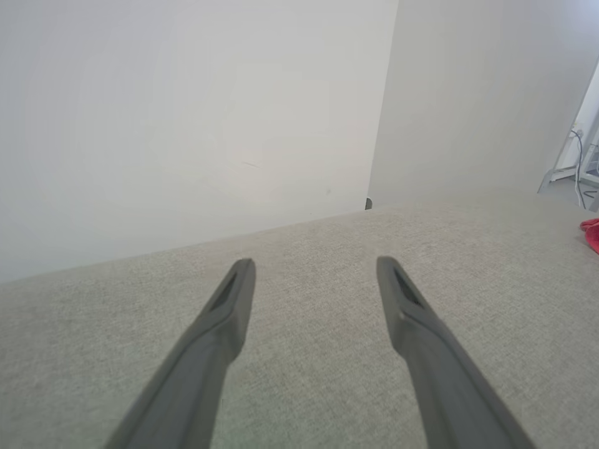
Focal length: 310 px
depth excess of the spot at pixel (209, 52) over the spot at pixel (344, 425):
25 cm.
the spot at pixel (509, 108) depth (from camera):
76 cm.
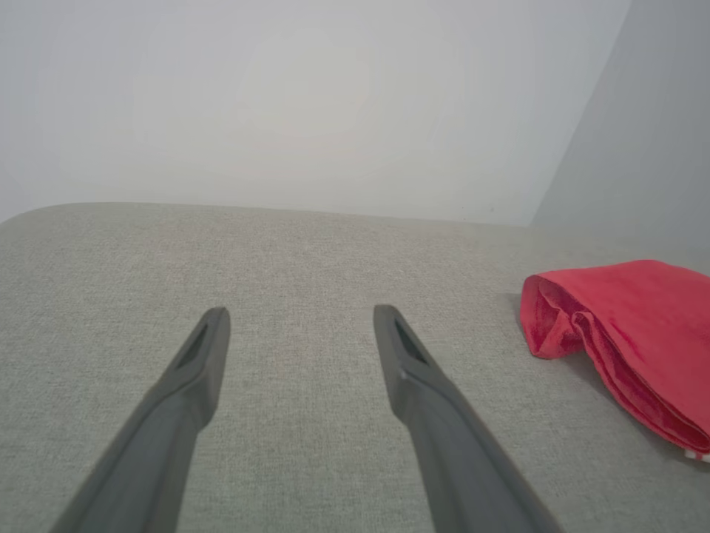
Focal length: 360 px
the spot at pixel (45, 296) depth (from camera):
27 cm.
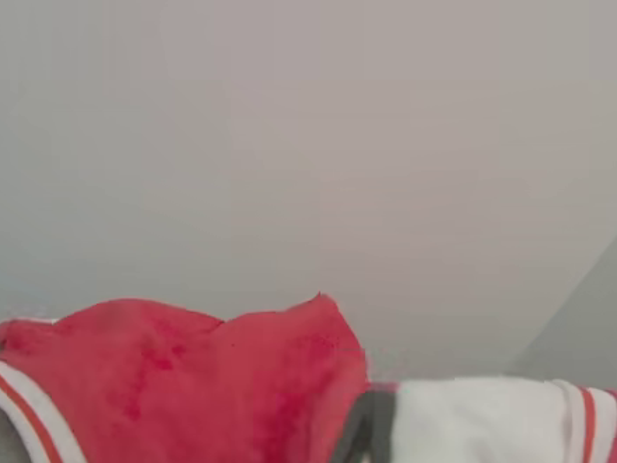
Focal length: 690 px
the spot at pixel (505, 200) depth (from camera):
50 cm.
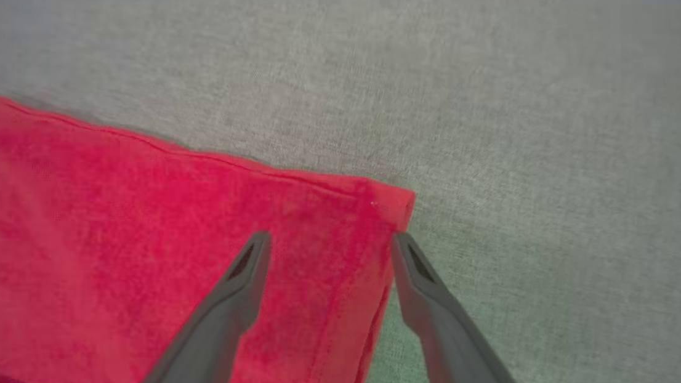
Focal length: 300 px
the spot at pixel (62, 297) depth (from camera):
12 cm.
